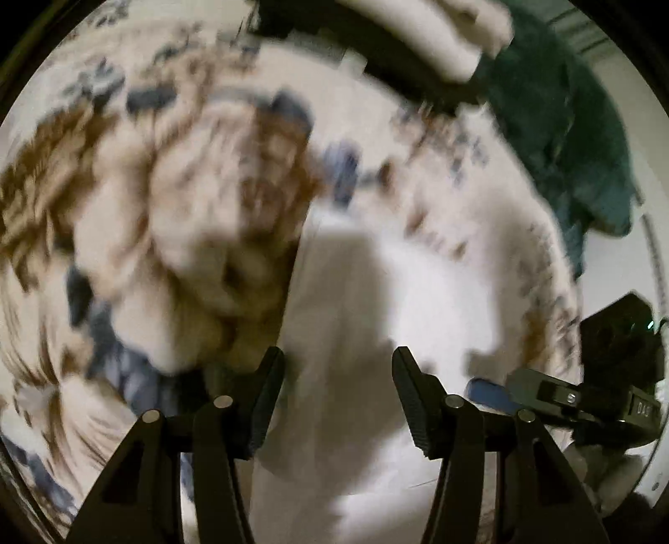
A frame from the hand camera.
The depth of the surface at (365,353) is 6.1 inches.
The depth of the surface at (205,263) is 5.2 inches.
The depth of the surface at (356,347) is 6.1 inches.
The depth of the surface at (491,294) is 9.0 inches.
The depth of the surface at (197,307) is 5.0 inches.
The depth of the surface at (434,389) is 3.3 inches.
